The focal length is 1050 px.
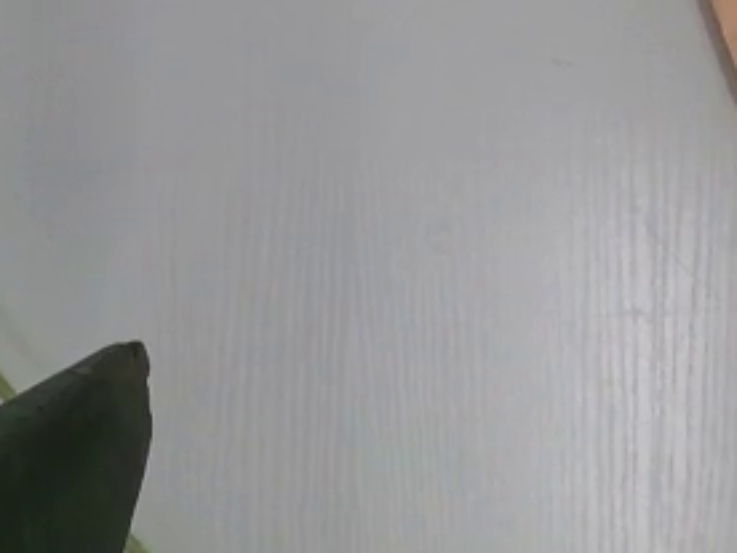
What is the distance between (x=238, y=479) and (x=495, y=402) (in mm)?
91

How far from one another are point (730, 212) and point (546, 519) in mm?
128

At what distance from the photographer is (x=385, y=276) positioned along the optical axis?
0.351m

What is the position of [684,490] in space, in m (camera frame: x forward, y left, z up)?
(0.376, -0.116, -0.078)

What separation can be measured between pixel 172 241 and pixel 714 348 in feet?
0.636

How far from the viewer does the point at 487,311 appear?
0.357m

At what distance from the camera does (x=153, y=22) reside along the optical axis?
1.085 feet

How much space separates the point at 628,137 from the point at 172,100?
154mm

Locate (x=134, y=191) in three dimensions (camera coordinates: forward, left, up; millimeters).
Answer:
(337, 74, 28)

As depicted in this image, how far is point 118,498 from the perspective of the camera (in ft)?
0.463

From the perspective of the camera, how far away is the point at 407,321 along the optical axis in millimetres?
354

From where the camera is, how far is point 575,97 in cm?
35.1

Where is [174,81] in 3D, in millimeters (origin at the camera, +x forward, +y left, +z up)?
(334, 61, 62)

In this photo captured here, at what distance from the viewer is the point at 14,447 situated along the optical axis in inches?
4.30

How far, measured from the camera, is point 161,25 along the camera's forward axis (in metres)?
0.331

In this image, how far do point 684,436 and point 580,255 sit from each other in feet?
0.259

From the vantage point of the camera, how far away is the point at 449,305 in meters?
0.355

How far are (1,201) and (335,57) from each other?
0.114m
